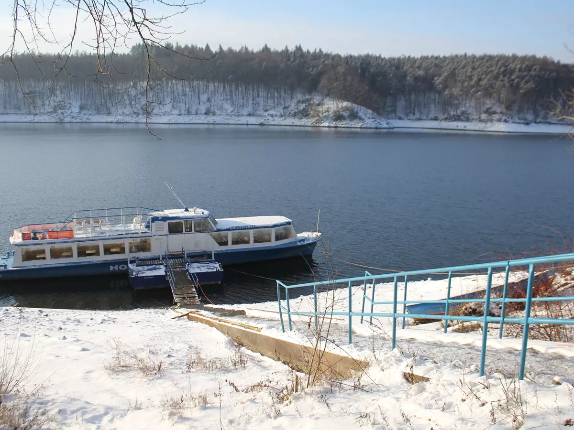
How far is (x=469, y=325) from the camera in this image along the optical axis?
8346 millimetres

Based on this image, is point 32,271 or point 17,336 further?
point 32,271

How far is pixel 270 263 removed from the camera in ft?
90.8

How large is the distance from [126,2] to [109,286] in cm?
2205

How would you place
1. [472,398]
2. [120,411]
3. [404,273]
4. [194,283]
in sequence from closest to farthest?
1. [472,398]
2. [120,411]
3. [404,273]
4. [194,283]

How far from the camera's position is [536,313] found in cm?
848

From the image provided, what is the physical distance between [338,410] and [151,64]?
4.21 meters

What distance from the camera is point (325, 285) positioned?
75.6ft

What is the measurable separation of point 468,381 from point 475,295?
8.68 meters

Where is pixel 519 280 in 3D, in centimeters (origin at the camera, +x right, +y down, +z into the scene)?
(572, 161, 1192)

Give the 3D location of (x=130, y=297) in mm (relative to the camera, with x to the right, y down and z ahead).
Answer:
(-7321, 3884, 23201)

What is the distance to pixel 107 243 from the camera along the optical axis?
25.5m

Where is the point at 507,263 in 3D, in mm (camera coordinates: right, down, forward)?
(2223, 485, 4880)

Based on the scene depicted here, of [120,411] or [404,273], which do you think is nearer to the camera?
[120,411]

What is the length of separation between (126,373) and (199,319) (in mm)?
6607

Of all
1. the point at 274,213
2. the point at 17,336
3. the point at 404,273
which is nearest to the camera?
the point at 404,273

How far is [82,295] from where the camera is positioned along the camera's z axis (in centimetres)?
2338

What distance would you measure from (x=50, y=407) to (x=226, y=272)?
2084cm

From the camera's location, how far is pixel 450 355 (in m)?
6.09

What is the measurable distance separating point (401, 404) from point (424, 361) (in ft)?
3.43

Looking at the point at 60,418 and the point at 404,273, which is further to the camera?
the point at 404,273

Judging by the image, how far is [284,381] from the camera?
21.1 ft

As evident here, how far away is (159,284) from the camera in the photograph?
23286 mm
